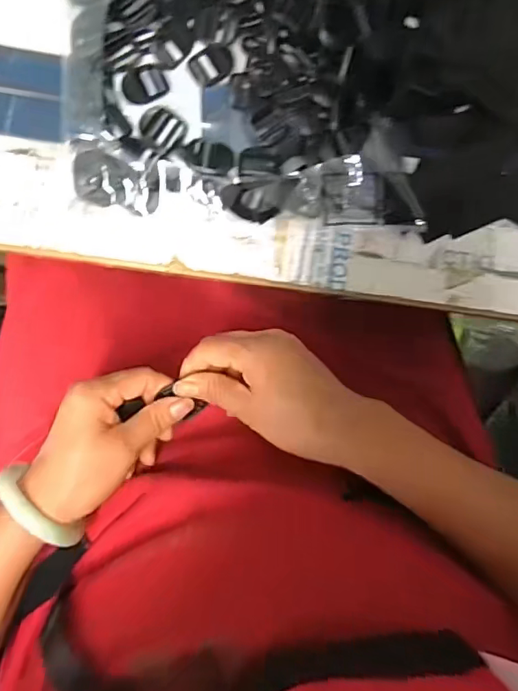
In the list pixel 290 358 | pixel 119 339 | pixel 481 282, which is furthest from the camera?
pixel 119 339

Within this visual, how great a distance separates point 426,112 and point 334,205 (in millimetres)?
106

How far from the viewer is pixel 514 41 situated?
363 mm

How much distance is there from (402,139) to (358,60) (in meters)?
0.072

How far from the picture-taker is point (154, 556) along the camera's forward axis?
0.334 m

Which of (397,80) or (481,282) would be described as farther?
(481,282)

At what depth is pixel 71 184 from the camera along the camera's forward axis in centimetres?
37.3

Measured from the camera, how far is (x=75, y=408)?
1.092 feet

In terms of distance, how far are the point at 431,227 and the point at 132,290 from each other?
0.270 meters

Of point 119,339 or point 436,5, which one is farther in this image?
point 119,339

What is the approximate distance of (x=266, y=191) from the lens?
38.6cm

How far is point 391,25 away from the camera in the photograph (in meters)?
0.341

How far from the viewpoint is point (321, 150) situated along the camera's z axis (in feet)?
1.246

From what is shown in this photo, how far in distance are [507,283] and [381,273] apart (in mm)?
101

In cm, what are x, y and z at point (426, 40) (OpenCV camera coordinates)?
(12.5, -22.7, 34.9)

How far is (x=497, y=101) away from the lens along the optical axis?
0.388 m

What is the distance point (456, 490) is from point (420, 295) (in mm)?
151

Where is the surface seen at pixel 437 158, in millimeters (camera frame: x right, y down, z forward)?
(148, -157, 405)

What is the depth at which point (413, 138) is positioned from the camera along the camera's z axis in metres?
0.394

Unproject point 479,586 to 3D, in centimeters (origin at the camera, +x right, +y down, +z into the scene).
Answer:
(12.9, 13.9, 33.8)

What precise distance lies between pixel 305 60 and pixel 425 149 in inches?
4.83

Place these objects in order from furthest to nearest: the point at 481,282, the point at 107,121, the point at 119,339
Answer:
the point at 119,339
the point at 481,282
the point at 107,121

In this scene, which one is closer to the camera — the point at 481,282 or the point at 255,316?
the point at 481,282
